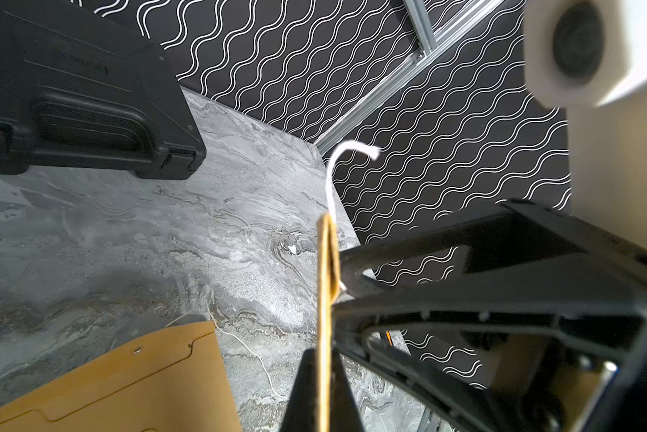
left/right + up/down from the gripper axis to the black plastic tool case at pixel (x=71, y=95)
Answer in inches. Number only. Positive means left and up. 8.9, 3.0
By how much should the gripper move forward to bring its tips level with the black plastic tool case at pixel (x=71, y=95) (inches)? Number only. 7.5
